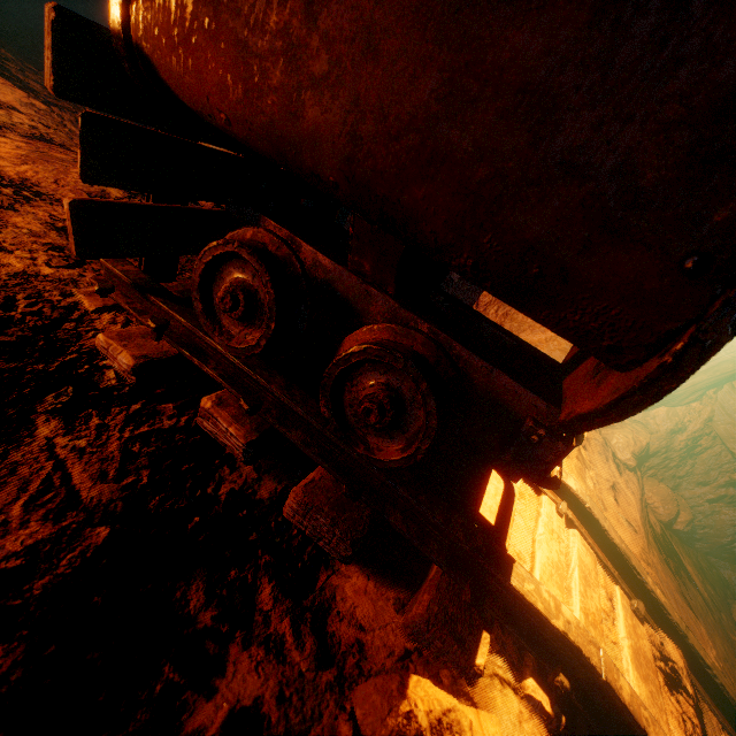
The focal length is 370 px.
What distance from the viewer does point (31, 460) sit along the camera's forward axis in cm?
88

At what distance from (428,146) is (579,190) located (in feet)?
0.88

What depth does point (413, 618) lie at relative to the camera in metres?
0.87

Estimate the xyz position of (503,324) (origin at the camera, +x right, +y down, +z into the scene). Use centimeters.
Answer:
(118, -38, 322)

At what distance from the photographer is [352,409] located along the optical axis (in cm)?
107

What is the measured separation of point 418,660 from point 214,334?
106cm

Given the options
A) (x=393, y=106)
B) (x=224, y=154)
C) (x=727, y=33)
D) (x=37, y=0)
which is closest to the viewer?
(x=727, y=33)

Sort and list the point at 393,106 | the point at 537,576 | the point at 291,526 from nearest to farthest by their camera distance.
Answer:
the point at 393,106 → the point at 291,526 → the point at 537,576

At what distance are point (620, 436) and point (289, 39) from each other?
109 inches

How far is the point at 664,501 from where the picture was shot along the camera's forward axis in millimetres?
2881

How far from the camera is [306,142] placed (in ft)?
2.57

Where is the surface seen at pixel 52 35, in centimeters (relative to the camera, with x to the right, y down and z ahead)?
(-77, -81, 90)

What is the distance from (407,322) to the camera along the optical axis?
105cm

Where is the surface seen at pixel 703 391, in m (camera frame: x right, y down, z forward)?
(2.35, 0.17, 2.58)

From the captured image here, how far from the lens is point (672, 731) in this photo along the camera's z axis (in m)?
1.16

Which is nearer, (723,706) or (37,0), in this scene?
(723,706)

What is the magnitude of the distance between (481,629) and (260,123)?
130cm

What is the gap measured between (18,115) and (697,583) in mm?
6028

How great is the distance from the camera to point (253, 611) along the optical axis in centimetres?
86

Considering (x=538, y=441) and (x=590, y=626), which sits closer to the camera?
(x=538, y=441)

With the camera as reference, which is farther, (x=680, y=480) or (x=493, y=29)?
(x=680, y=480)

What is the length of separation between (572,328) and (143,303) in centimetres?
138

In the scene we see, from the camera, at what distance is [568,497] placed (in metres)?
1.54
